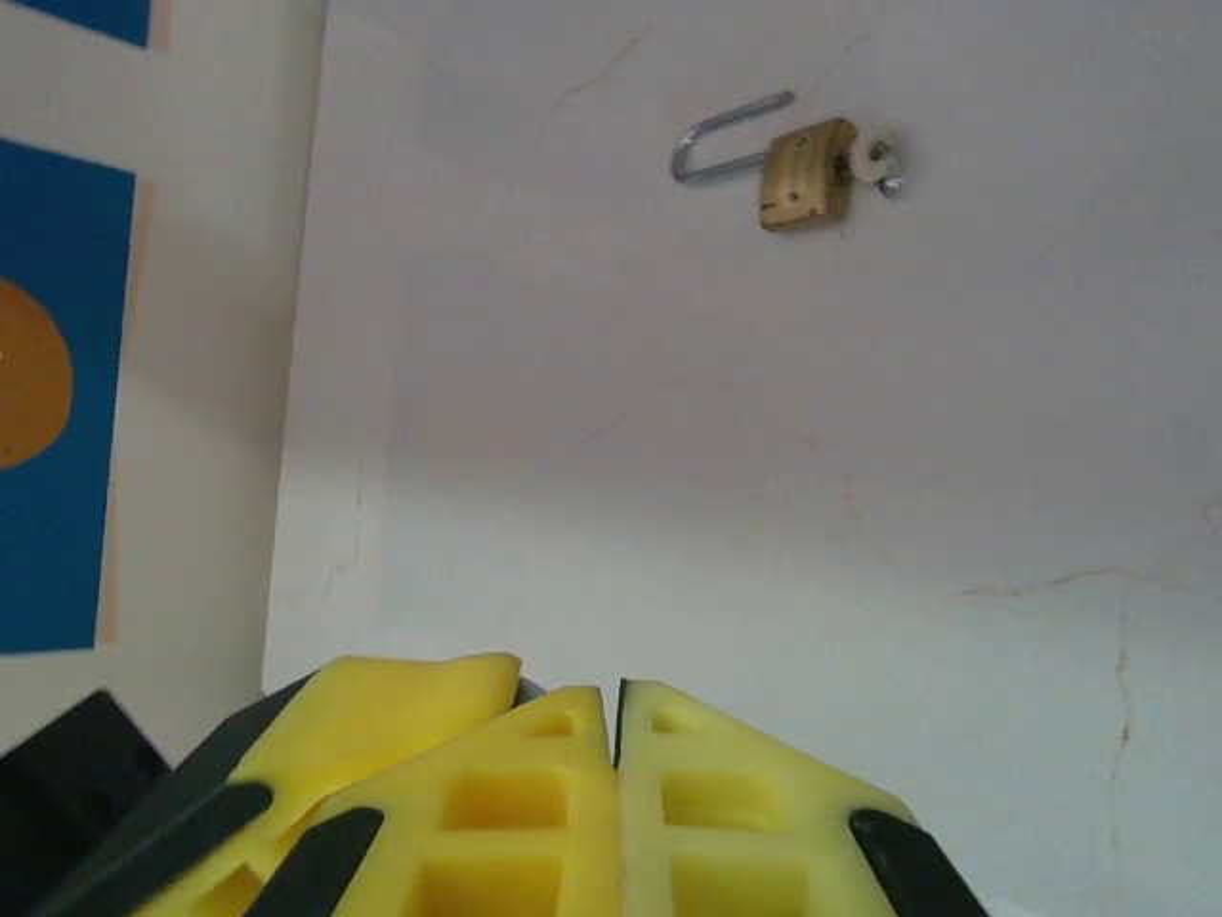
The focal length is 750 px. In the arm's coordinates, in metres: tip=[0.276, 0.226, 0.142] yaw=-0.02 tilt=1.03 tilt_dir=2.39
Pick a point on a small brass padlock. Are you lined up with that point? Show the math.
Small brass padlock: at (812, 163)
Where the gripper would land if lowered straight down: (1049, 653)
Offset right in the image ≈ -0.050 m
Offset up in the image ≈ 0.139 m
Image right, in the arm's axes = (cos(yaw), sin(yaw)) = (cos(-0.02), sin(-0.02)) = (1.000, -0.020)
Image up, in the arm's axes = (-sin(yaw), cos(yaw)) = (0.020, 1.000)
Move = offset right × image right + offset up × image up = -0.050 × (1.000, -0.020) + 0.139 × (0.020, 1.000) = (-0.047, 0.140) m
Target = tip + move = (0.276, 0.226) + (-0.047, 0.140) = (0.229, 0.366) m
Length of the move = √((-0.047)² + 0.140²) = 0.148 m
Lined up (within 0.02 m)? 0.148 ≥ 0.02, so no
